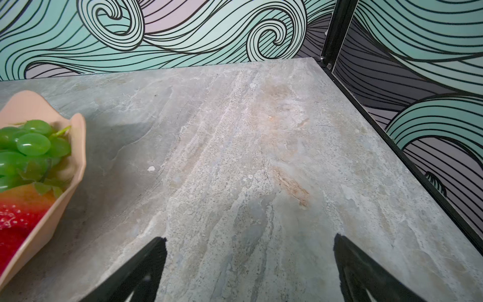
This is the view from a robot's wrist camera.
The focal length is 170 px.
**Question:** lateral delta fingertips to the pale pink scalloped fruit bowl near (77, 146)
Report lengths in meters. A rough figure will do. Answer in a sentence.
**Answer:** For the fingers to line up with the pale pink scalloped fruit bowl near (77, 146), the hand should shift 0.16 m to the left.

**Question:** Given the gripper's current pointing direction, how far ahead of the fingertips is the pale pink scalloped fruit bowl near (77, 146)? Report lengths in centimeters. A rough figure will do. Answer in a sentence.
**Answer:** Depth-wise, along the approach, the pale pink scalloped fruit bowl near (77, 146) lies in front of the fingers by 8 cm.

